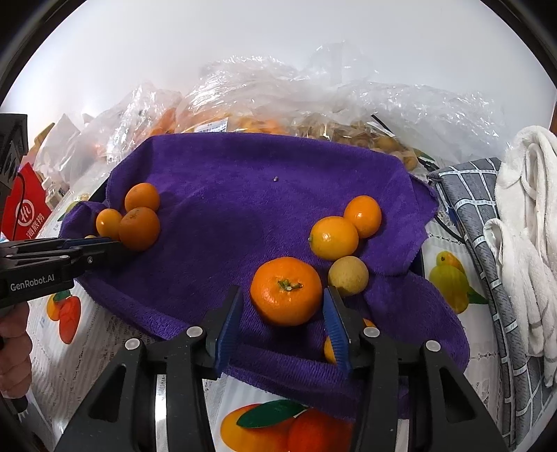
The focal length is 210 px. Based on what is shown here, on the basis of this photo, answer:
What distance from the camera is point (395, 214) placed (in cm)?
15.9

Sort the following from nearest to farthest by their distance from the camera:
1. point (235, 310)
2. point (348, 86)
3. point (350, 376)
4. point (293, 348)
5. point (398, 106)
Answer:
1. point (350, 376)
2. point (235, 310)
3. point (293, 348)
4. point (398, 106)
5. point (348, 86)

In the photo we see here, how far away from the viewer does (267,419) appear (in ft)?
0.307

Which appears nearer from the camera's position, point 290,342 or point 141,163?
point 290,342

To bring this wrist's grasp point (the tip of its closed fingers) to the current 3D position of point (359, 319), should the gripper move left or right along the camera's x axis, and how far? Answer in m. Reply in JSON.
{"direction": "right", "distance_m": 0.034}

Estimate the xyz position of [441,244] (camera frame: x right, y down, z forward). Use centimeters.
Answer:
(15.6, 0.7, 16.9)

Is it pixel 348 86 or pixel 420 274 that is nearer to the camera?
pixel 420 274

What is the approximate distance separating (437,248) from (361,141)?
0.148 metres

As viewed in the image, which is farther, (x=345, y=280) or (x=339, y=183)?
(x=339, y=183)

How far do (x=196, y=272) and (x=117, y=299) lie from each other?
6.5 centimetres

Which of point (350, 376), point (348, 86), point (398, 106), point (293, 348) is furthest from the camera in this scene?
point (348, 86)

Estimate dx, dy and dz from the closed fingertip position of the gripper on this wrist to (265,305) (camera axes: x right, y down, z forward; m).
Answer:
(-0.010, -0.001, -0.022)

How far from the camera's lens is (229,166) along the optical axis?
0.233 meters

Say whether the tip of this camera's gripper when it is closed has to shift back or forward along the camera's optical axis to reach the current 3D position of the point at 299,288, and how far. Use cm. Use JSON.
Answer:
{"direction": "back", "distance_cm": 2.4}

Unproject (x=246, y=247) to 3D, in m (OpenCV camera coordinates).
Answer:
(-0.029, 0.009, 0.165)

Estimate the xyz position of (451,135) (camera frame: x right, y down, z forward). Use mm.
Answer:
(201, -121, 174)

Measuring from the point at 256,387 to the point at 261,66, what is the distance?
34.4 cm

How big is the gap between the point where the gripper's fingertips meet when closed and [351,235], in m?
0.060

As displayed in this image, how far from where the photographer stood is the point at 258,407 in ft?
0.324

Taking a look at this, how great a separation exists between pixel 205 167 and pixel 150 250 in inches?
4.75

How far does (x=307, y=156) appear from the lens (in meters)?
0.213

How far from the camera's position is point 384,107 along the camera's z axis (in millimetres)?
170

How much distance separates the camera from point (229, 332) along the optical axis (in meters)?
0.084

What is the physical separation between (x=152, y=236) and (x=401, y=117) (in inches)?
10.34

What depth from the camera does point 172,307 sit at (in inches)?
5.29

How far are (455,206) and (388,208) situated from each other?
82 millimetres

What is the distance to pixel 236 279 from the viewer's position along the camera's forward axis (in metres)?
0.149
